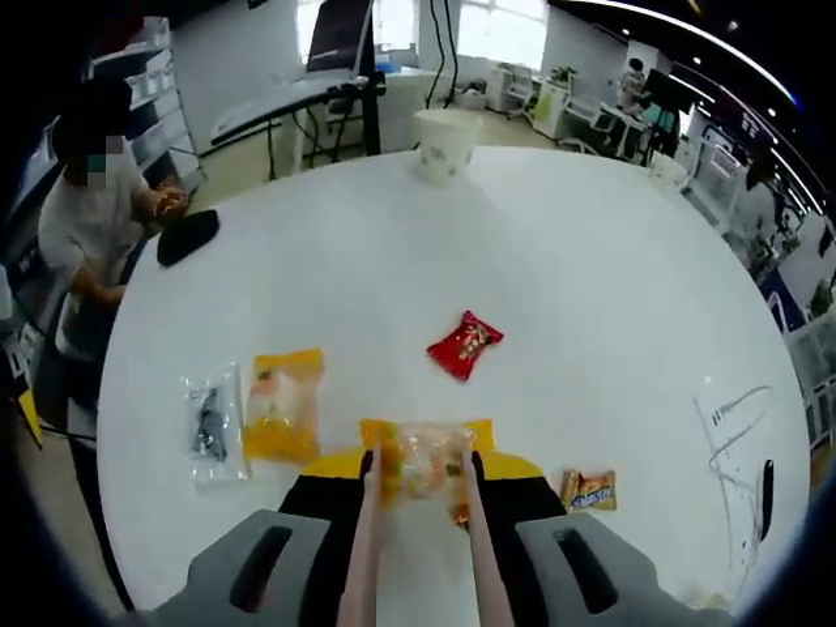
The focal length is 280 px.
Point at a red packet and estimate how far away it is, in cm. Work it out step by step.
Position in the image: (465, 345)
Endpoints: (443, 368), (484, 322)
Size in pixels = sqrt((484 - 443)**2 + (368 - 322)**2) = 62 px
Physical size ~ 4.0 cm
Depth = focal length * physical size / size in pixels = 280 * 4.0 / 62 = 18.1 cm
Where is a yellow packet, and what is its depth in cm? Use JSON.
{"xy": [285, 404], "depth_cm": 13.5}
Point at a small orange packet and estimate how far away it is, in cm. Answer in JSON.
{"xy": [589, 490], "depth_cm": 12.0}
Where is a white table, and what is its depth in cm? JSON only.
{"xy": [588, 288], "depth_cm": 21.5}
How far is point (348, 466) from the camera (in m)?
0.09
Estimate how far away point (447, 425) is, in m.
0.15
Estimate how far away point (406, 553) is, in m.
0.11
